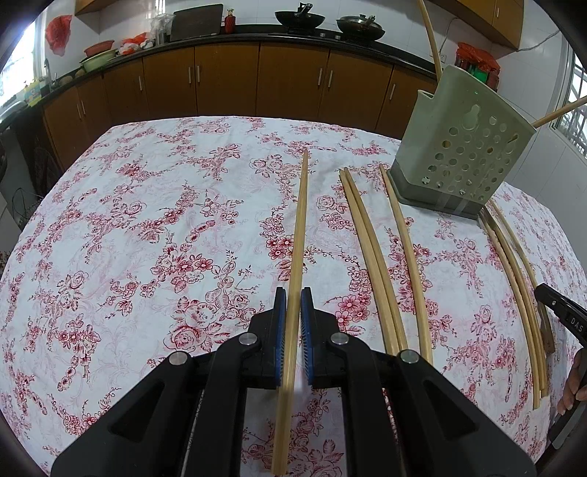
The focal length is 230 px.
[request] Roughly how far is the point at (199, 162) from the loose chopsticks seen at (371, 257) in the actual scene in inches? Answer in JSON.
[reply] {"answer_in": 7.3}
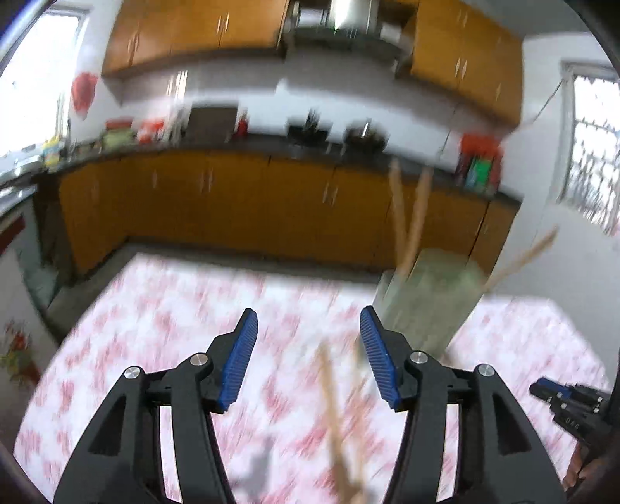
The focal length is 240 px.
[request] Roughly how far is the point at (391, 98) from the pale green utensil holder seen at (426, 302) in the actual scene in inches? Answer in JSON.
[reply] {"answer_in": 75.3}
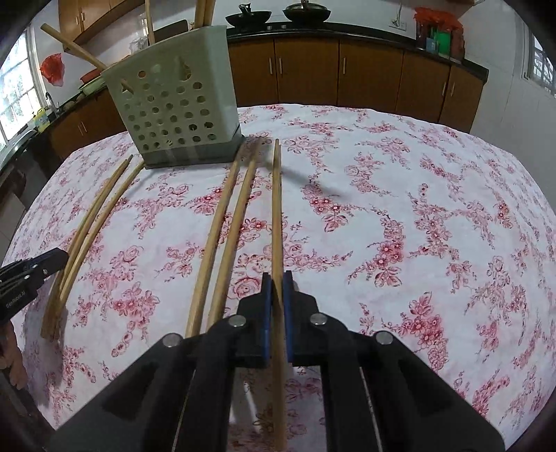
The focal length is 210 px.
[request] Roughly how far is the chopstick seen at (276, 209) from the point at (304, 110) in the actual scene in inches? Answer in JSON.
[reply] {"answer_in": 8.4}
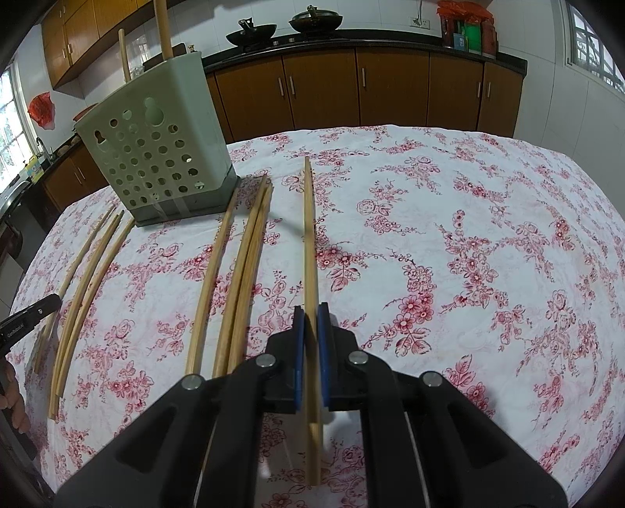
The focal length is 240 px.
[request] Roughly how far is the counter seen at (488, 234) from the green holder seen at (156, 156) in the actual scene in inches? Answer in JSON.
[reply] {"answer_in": 11.0}
